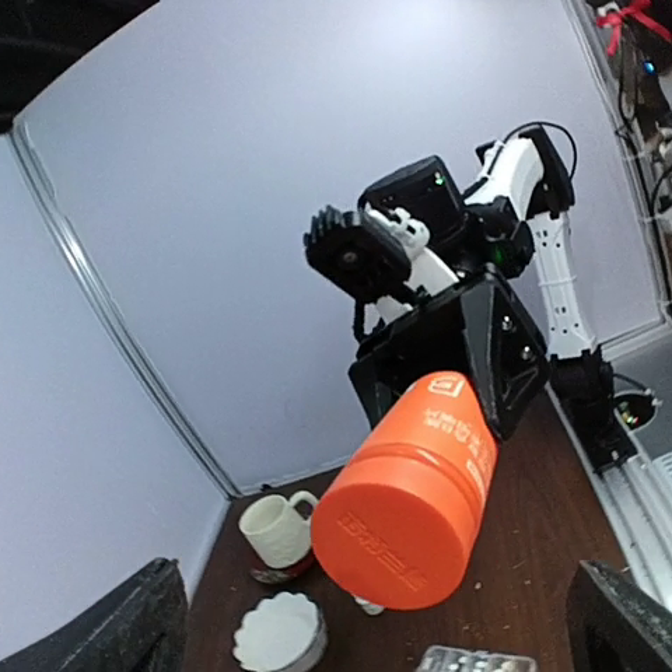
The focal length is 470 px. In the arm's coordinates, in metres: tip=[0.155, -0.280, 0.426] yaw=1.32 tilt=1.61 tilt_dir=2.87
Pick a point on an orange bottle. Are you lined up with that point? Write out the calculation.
Orange bottle: pixel (396, 521)
Going straight down, the gripper lands: below the picture
Offset right in the picture ≈ 0.000 m
Offset up in the picture ≈ 0.036 m
Picture right, in the arm's axes = (cos(yaw), sin(yaw)) = (cos(1.32), sin(1.32)) = (0.248, 0.969)
Picture up, in the arm's axes = (-sin(yaw), cos(yaw)) = (-0.969, 0.248)
Move = offset right · picture right + offset up · picture up = 0.000 · (0.248, 0.969) + 0.036 · (-0.969, 0.248) = (-0.035, 0.009) m
New position = tip + move = (0.155, -0.280) + (-0.035, 0.009) = (0.120, -0.271) m
Distance to move = √((-0.035)² + 0.009²) = 0.036 m
Lined up (within 0.02 m)? 0.036 ≥ 0.02, so no
